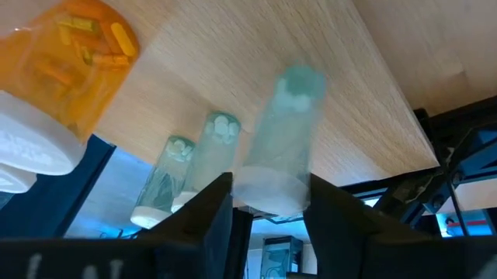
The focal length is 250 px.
One statement says the orange bottle at column 70, row 54 is right of the image centre; another says it is left. Which should be rejected, the second or the first?
the first
To push the round white cap at column 42, row 149 off the nearer of the photo's left and right edges, which side of it do I poke, right or left?
right
